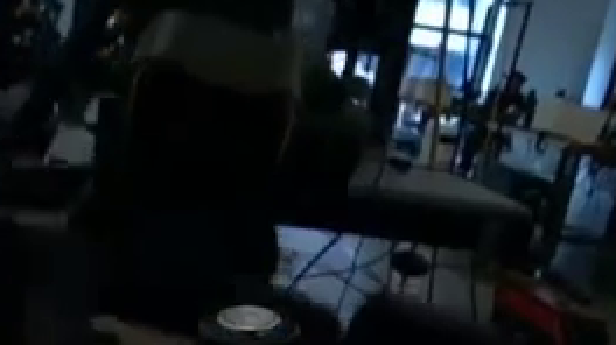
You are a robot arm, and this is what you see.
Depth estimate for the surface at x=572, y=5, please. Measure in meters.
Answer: Around 5.79 meters.
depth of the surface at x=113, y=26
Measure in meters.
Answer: Around 0.26 meters.
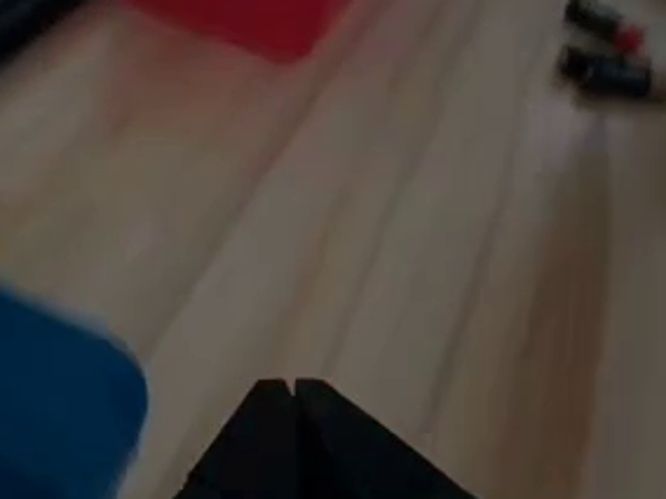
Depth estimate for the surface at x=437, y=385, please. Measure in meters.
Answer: Around 0.27 meters.
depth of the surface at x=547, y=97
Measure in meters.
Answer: Around 0.42 meters.
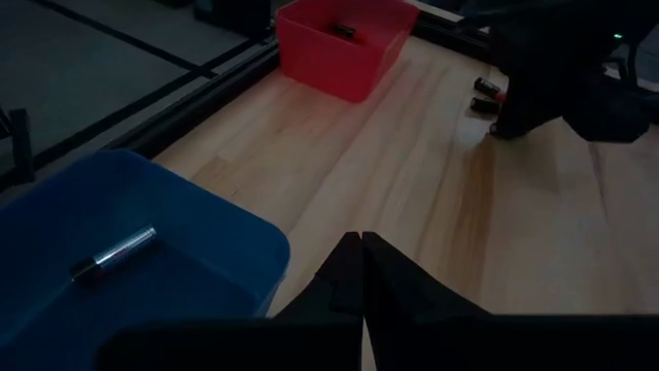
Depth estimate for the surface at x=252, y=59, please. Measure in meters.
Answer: Around 0.37 meters.
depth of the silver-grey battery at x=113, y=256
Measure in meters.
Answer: Around 0.20 meters.
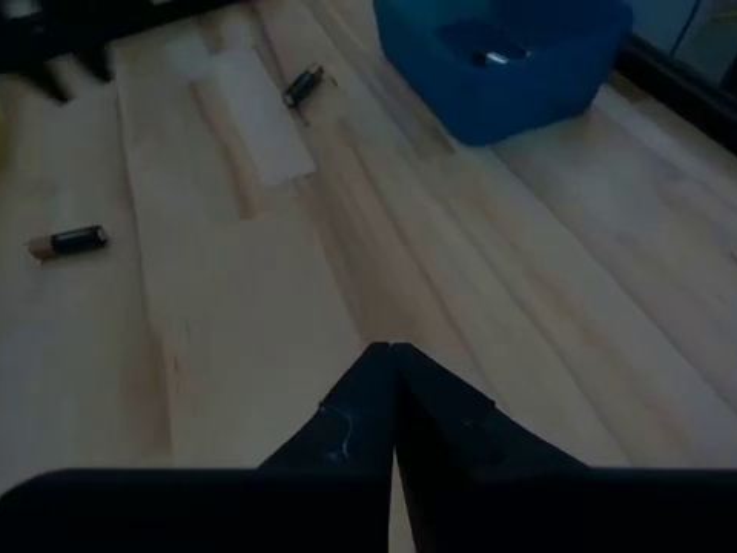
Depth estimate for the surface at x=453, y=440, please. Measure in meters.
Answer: Around 0.06 meters.
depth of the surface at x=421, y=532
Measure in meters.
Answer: Around 0.08 meters.
